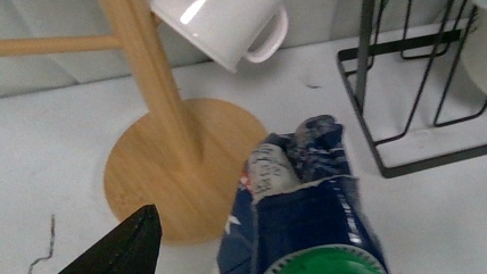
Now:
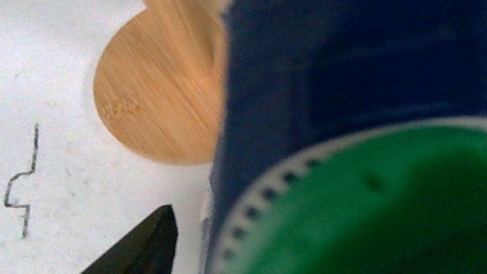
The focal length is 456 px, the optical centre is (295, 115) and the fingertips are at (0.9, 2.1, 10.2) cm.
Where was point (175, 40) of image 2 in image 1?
[175, 145]
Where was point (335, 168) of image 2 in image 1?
[293, 263]
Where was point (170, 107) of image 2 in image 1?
[168, 198]
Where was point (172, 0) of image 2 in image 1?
[175, 117]
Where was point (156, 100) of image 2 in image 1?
[157, 192]
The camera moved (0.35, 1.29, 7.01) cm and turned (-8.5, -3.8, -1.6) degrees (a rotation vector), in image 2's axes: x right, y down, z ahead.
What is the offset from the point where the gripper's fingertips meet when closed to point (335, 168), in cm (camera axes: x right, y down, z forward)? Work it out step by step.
Match in image 1: (293, 263)
Lens distortion: too large to triangulate
Depth: about 8.6 cm
Right of the camera = (x - centre x) * depth / focal length = (335 - 295) * 8.6 / 456 = 0.8 cm
Down from the camera = (y - centre y) * depth / focal length = (168 - 115) * 8.6 / 456 = 1.0 cm
From the fingertips = (right, down, depth) - fingertips = (0.8, 1.0, 8.6) - (0.9, 2.1, 10.2) = (-0.1, -1.1, -1.6) cm
Between the fingers? maybe
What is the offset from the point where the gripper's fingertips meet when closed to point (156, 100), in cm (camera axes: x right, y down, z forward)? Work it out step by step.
Match in image 1: (157, 192)
Lens distortion: small
With the camera's turn undone = (157, 192) rotated by (8.5, 3.8, 1.6) degrees = (190, 120)
Parallax in x = 190 - 156 = 34 px
Pixels from centre = 190 - 295 = -105 px
Depth = (focal length * move right - pixels from centre * move ahead) / parallax = (456 * 0.35 - (-105) * 7.01) / 34 = (159.6 - (-736.05)) / 34 = 895.65 / 34 = 26.3 cm
Right of the camera = (x - centre x) * depth / focal length = (156 - 295) * 26.3 / 456 = -8.0 cm
Down from the camera = (y - centre y) * depth / focal length = (100 - 115) * 26.3 / 456 = -0.9 cm
From the fingertips = (right, down, depth) - fingertips = (-8.0, -0.9, 26.3) - (0.9, 2.1, 10.2) = (-8.9, -3.0, 16.1) cm
Between the fingers? no
